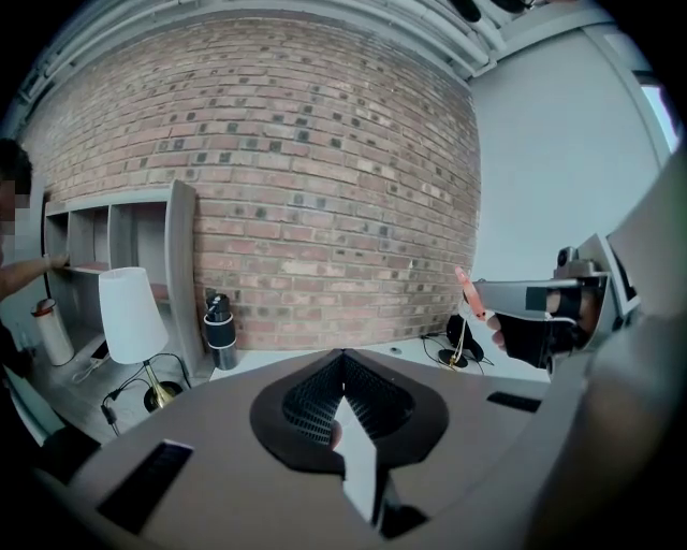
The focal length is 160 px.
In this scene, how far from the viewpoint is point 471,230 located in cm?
77.8

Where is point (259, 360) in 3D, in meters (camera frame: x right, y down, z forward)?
(-0.292, 0.320, 0.504)

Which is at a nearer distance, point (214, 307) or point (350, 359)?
point (350, 359)

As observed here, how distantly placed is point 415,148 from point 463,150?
39.9cm

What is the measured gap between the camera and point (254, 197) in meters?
0.45

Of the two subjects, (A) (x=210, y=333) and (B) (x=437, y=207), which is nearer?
(A) (x=210, y=333)

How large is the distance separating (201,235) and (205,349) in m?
0.43

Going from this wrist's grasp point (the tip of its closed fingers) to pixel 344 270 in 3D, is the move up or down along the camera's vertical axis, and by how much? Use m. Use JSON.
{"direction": "up", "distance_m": 0.059}

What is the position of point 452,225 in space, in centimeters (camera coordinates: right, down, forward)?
(57.5, -23.9, 71.8)

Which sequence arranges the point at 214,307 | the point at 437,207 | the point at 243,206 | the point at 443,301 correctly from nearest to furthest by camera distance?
the point at 214,307 → the point at 243,206 → the point at 437,207 → the point at 443,301

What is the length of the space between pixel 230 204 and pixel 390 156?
608 mm

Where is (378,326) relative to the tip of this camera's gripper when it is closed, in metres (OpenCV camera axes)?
(0.162, 0.191, 0.583)

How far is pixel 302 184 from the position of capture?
0.48m

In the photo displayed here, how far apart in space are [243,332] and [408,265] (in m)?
0.72

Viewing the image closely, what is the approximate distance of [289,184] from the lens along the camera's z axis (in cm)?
47.1

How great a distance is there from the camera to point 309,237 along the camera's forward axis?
20.83 inches

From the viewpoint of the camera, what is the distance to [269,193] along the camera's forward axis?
0.46m

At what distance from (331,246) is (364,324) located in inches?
14.23

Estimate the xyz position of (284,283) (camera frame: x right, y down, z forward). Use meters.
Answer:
(-0.189, 0.039, 0.536)

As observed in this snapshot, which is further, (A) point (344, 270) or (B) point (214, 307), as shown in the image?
(A) point (344, 270)

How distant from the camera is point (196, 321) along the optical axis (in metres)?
0.44

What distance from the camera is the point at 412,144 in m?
0.56

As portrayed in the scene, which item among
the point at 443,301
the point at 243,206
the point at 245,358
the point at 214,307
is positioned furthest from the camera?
the point at 443,301

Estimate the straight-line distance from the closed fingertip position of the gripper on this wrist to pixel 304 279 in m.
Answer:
0.46

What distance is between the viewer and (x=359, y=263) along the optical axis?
60.3 cm

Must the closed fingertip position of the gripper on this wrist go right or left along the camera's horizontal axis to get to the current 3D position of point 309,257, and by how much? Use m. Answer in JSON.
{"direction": "left", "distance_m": 0.112}

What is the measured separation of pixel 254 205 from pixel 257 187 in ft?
0.19
